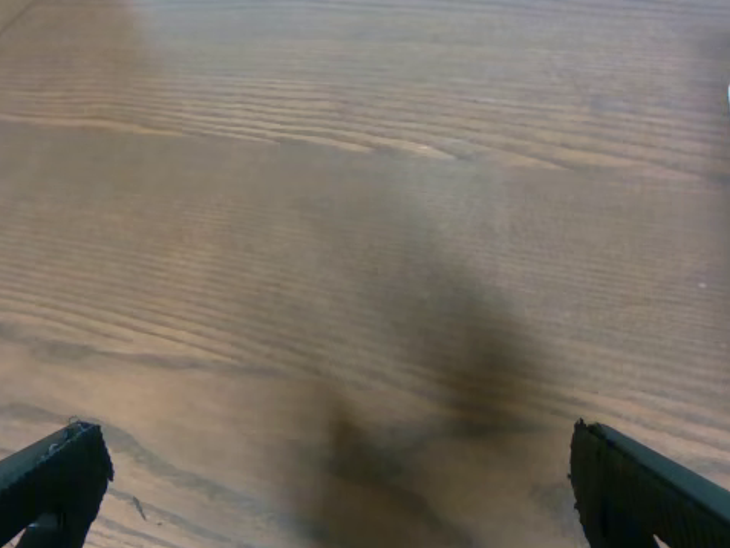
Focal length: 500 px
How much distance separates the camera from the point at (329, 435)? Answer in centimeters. 26 cm
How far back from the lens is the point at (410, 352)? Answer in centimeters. 28 cm
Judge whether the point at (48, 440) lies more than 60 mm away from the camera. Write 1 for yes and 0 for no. 1
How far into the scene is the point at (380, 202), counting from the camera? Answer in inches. 13 in
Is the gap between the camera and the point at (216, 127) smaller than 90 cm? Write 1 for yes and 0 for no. 1
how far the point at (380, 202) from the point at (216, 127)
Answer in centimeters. 16 cm
